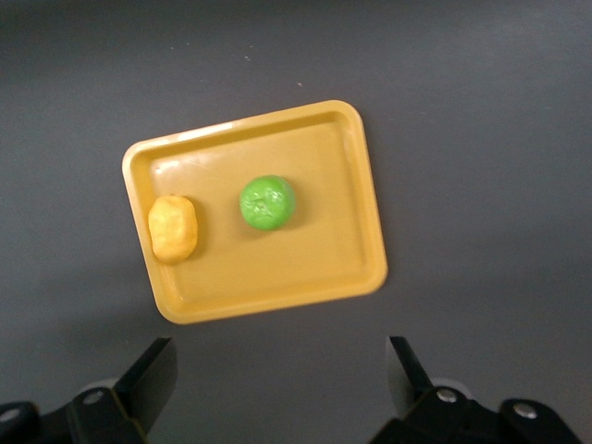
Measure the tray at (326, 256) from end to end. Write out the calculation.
Physical span ~ 31.6 cm
Opposite edges: (140, 238), (373, 192)
Span in pixels = sqrt((373 - 140)**2 + (238 - 192)**2) = 237 px
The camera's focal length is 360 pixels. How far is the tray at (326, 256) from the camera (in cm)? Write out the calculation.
Distance = focal length * physical span / span in pixels = 360 * 31.6 / 237 = 48.0 cm
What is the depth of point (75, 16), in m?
0.478
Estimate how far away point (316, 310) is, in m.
0.514
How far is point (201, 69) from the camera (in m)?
0.479
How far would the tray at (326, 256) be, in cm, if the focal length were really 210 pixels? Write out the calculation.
Distance = focal length * physical span / span in pixels = 210 * 31.6 / 237 = 28.0 cm
